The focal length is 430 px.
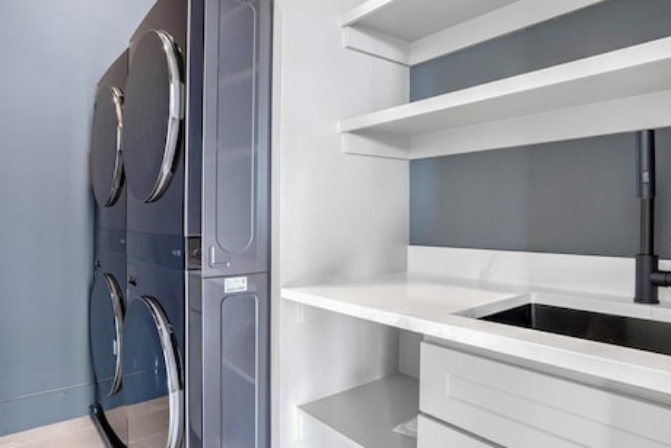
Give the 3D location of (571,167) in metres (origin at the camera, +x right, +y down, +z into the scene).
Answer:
(0.75, -0.18, 1.42)

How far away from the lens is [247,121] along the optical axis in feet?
4.49

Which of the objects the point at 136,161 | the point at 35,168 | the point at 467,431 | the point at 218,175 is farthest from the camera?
the point at 35,168

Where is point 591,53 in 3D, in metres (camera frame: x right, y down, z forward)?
(0.79, -0.53, 1.36)

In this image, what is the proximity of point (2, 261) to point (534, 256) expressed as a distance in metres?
2.58

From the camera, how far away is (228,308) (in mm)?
1332

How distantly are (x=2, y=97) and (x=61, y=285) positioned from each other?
108 centimetres

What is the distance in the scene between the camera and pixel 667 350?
1.14 metres

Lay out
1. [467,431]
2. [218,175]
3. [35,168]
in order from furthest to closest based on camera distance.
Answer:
1. [35,168]
2. [218,175]
3. [467,431]

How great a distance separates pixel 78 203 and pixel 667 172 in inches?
107

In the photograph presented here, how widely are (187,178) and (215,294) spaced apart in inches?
14.0

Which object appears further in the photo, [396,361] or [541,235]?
[396,361]

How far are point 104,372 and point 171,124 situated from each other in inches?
61.6

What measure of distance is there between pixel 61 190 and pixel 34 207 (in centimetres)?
17

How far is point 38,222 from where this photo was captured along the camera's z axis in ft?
7.71

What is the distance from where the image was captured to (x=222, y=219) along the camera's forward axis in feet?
4.28

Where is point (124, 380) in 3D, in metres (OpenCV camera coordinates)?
(-0.87, 0.64, 1.75)

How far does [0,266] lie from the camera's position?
7.36ft

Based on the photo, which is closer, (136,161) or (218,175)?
(218,175)

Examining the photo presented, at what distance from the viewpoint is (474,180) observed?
1.66 metres

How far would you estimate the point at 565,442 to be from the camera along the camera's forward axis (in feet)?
2.79

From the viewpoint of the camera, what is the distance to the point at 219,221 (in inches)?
51.1

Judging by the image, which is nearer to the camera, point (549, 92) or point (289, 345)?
point (549, 92)
